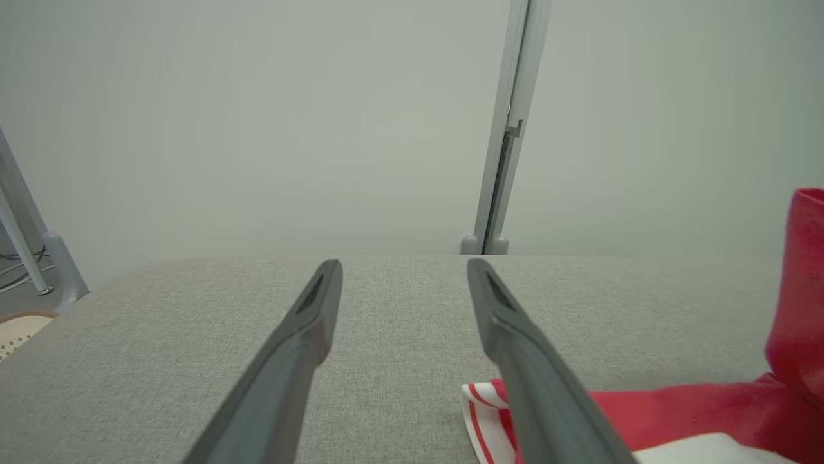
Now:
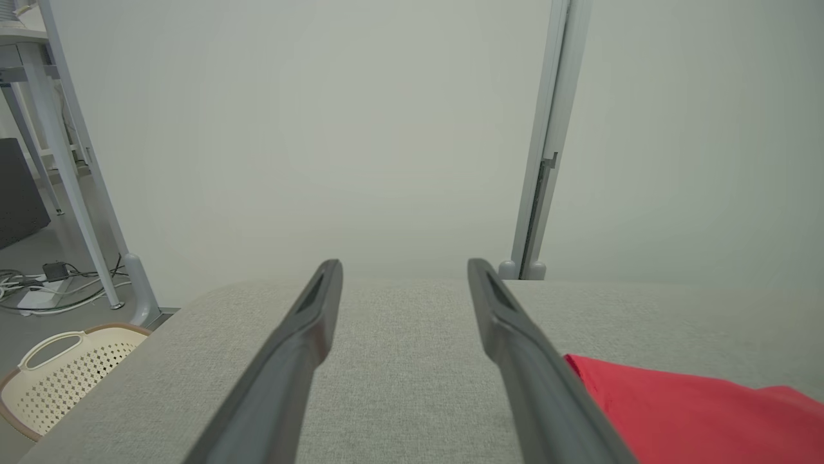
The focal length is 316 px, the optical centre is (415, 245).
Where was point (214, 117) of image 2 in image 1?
[135, 71]
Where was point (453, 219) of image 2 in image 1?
[413, 191]
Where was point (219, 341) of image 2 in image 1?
[120, 332]
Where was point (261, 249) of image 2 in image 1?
[201, 225]
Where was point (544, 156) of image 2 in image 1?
[509, 124]
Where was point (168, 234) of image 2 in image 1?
[91, 209]
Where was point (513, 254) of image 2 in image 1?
[476, 228]
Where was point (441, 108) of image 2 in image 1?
[398, 67]
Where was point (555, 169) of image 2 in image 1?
[520, 138]
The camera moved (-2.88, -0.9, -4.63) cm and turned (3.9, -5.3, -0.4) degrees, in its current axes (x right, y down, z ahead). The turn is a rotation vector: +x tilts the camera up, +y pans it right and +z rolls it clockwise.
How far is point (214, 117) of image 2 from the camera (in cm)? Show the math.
Same point in image 1: (135, 71)
Lens distortion: too large to triangulate
Depth ≈ 65.6 cm
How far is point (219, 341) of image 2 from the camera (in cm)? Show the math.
Same point in image 1: (120, 332)
Lens distortion: too large to triangulate
Depth ≈ 33.2 cm
